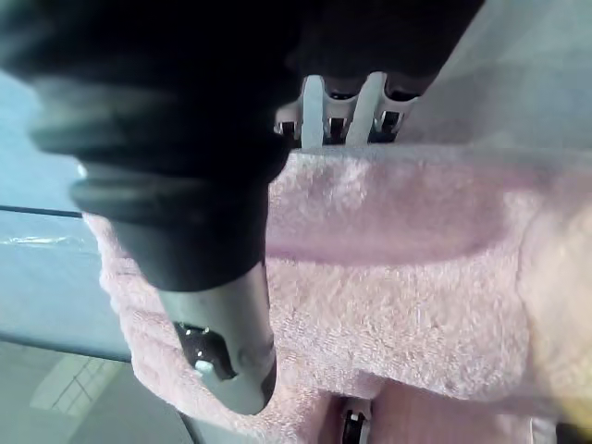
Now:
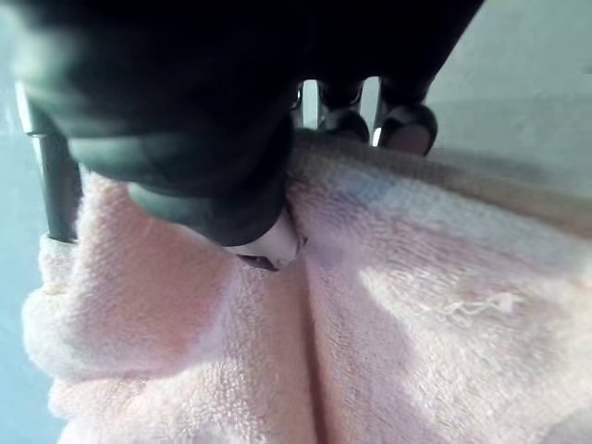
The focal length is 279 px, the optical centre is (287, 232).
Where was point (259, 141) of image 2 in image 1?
on the gripper
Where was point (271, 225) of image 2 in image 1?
moved
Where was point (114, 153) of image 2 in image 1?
moved
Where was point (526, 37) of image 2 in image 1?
out of view
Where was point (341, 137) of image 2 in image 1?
moved
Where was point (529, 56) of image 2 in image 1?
out of view
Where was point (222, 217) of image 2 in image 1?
on the gripper
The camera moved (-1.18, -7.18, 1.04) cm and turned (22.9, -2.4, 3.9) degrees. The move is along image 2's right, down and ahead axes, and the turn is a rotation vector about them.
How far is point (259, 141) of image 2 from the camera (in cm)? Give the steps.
Same point in image 1: it moves with the camera, so can't triangulate
Depth by eye: about 5.1 cm
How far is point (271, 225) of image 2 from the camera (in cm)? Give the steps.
Same point in image 1: it moved, so can't triangulate
Depth by eye: about 8.0 cm
